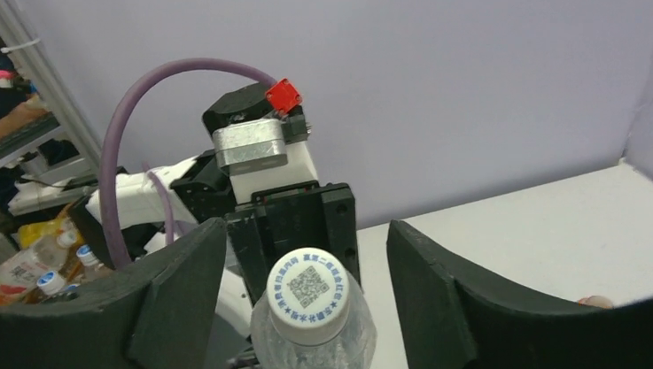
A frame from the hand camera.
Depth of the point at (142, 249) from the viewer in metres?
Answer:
About 0.526 m from the camera.
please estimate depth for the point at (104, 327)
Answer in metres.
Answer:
Roughly 0.061 m from the viewpoint.
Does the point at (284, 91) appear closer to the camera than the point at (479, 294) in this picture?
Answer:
No
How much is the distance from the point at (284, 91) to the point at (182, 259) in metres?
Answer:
~0.157 m
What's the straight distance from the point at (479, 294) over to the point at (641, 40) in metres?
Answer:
0.873 m
